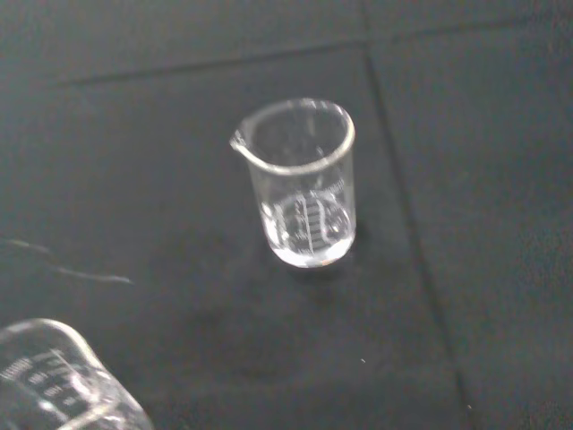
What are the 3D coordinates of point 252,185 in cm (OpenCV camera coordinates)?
(-3.0, -2.4, 43.7)

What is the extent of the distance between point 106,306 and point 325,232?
0.521ft

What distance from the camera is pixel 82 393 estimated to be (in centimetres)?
30.0

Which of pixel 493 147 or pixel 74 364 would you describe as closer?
pixel 74 364

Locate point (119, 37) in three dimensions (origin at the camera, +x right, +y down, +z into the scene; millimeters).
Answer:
(-190, -201, 618)

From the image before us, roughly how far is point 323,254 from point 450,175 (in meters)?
0.124

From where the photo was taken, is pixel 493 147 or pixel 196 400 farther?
pixel 493 147

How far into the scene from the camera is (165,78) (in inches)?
21.80

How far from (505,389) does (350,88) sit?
0.980 feet

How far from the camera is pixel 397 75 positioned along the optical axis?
1.667ft

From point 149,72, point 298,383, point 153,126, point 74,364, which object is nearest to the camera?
point 74,364

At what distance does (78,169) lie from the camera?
0.478 meters

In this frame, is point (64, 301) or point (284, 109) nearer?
point (284, 109)

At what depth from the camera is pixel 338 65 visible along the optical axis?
52.9 centimetres

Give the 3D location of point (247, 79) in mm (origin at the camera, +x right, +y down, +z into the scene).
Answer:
(-40, -133, 534)

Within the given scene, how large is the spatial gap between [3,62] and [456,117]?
49.2 cm

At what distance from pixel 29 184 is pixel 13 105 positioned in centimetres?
13.1

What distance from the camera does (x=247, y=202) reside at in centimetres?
42.5

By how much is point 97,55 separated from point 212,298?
0.359 meters

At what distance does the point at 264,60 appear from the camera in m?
0.552

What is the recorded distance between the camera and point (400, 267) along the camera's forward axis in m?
0.368

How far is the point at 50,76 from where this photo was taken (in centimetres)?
58.3

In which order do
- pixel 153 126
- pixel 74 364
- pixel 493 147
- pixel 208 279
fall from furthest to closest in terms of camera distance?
pixel 153 126, pixel 493 147, pixel 208 279, pixel 74 364
